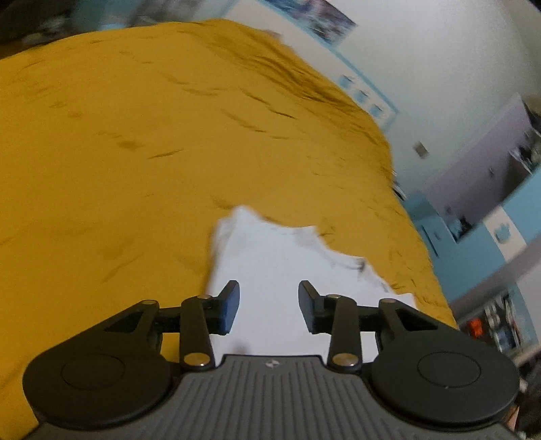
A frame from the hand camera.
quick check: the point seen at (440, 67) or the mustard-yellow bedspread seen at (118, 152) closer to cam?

The mustard-yellow bedspread.

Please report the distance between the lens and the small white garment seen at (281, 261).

0.35 meters.

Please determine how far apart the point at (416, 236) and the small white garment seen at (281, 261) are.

1.01 meters.

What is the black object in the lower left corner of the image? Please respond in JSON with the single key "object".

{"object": "gripper finger"}

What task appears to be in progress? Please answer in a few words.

Folding or handling a garment

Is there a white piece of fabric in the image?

Yes, there is.

